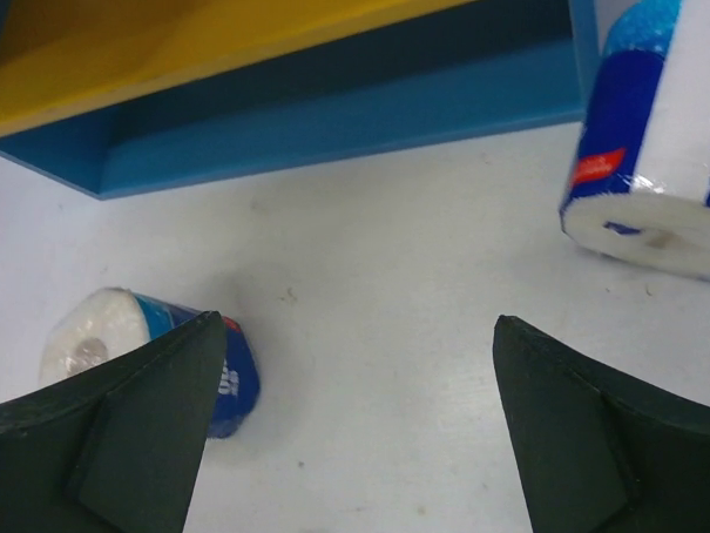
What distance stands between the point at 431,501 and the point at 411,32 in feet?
1.193

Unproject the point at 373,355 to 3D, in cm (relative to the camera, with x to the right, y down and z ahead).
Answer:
(1.4, 6.3, 36.5)

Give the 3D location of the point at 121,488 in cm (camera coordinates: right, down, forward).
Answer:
(-4.0, 3.8, 8.8)

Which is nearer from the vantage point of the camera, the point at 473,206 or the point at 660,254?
the point at 660,254

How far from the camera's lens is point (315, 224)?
1.392ft

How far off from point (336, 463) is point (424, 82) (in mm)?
297

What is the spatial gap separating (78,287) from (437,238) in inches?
15.68

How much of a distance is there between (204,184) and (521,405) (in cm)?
43.7

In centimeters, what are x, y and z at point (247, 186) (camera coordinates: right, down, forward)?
(-9.9, -7.5, 47.4)

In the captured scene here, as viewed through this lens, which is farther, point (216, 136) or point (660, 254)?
point (216, 136)

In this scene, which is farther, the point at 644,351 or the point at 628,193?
the point at 644,351

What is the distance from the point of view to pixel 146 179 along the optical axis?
1.747 ft

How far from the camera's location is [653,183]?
0.210 metres

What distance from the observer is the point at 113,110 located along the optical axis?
581mm

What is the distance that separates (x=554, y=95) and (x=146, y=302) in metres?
0.311

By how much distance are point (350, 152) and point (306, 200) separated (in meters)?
0.055

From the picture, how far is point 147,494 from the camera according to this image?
0.098m

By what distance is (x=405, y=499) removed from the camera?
326mm

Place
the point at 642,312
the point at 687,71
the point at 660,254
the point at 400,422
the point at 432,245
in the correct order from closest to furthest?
the point at 687,71, the point at 660,254, the point at 642,312, the point at 400,422, the point at 432,245

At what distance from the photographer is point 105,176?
0.565 m

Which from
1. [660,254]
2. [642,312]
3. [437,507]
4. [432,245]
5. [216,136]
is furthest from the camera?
[216,136]

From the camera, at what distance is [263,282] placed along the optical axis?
431 mm

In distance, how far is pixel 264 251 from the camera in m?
0.441
